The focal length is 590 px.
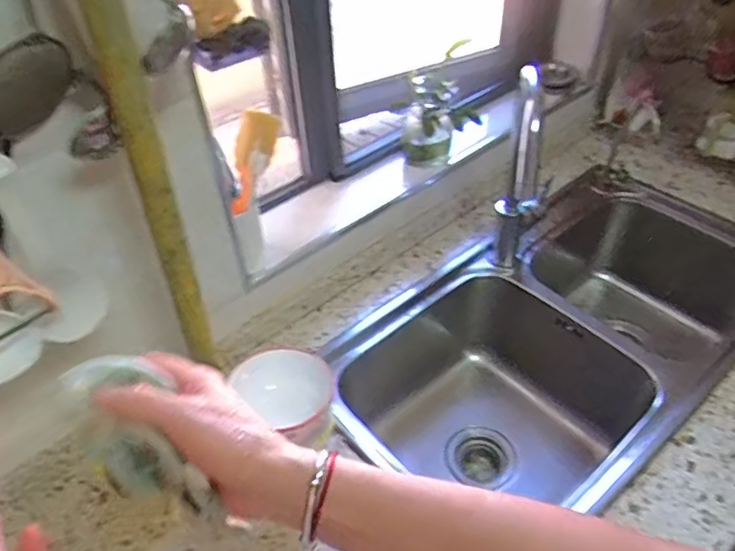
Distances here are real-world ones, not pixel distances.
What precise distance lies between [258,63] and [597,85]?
2.070ft

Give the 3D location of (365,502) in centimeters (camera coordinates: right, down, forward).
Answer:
(-0.1, 13.2, 34.5)

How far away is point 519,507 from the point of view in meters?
0.340

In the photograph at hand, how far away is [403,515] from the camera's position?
34.5 cm

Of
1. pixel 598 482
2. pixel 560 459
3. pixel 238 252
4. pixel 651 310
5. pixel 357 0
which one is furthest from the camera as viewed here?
pixel 357 0

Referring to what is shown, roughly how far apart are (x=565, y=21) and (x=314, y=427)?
0.955 metres

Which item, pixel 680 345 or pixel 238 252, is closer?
pixel 238 252

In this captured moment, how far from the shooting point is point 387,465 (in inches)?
29.22

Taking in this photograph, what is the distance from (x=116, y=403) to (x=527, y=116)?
1.749 ft

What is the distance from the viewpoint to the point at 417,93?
0.916m

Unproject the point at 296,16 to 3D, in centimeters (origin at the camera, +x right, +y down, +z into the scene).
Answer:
(-9.4, -34.3, 78.3)

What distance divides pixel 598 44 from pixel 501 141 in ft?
1.125

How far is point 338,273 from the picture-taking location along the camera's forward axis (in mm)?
924

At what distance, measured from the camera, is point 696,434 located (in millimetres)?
752

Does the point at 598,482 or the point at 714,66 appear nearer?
the point at 598,482

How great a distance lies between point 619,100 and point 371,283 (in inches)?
24.06

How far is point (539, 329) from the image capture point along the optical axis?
95.9cm

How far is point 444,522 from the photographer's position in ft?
1.124

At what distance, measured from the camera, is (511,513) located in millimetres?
339

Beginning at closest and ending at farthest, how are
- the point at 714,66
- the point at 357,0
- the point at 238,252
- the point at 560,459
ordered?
the point at 238,252, the point at 560,459, the point at 714,66, the point at 357,0

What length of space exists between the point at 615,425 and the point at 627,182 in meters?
0.434

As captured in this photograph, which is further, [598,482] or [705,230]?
[705,230]

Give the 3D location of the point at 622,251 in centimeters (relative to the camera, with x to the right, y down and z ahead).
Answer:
(48.2, -4.6, 115.1)
